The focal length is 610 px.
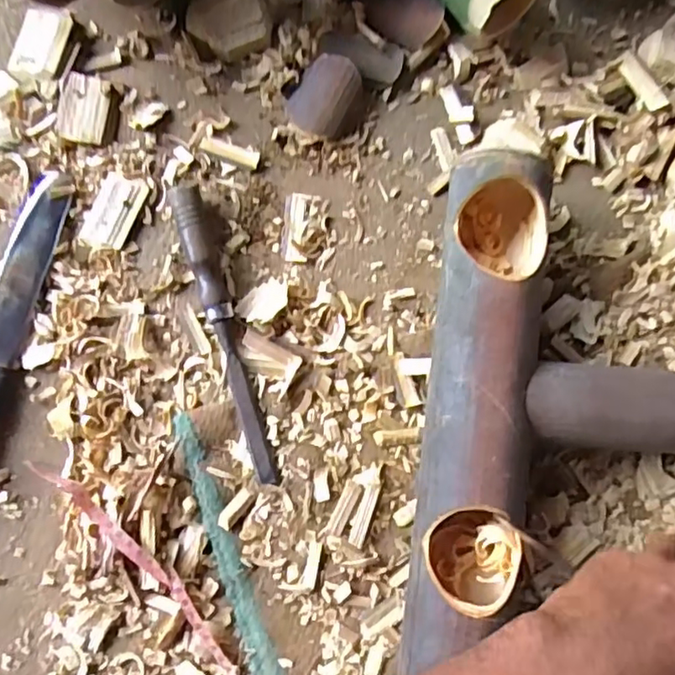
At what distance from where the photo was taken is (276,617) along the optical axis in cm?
45.3

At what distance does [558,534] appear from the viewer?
47.0 centimetres

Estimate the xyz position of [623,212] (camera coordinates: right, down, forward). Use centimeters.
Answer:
(23.7, -10.3, 51.4)

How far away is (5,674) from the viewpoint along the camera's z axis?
440mm

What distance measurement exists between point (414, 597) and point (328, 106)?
1.230ft

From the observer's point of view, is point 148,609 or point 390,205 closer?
point 148,609

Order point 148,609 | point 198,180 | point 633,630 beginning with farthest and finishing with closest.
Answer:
point 198,180
point 148,609
point 633,630

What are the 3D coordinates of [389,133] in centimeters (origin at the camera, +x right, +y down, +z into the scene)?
(4.3, -16.9, 51.3)

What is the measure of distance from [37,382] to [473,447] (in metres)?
0.33

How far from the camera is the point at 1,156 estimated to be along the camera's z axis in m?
0.49

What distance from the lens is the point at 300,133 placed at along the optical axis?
499 mm

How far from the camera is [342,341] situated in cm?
48.3

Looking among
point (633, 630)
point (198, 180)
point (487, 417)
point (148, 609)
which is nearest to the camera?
point (633, 630)

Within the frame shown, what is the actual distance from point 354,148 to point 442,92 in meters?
0.09

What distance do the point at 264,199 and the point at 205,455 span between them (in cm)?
20.9

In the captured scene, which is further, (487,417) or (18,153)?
(18,153)

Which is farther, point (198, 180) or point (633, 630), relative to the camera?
point (198, 180)

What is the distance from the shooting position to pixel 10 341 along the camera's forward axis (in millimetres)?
460

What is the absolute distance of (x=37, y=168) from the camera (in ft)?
1.60

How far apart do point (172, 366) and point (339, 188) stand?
19.7 centimetres

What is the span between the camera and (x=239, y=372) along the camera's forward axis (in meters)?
0.47

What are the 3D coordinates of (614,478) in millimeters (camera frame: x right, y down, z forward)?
(216, 110, 479)
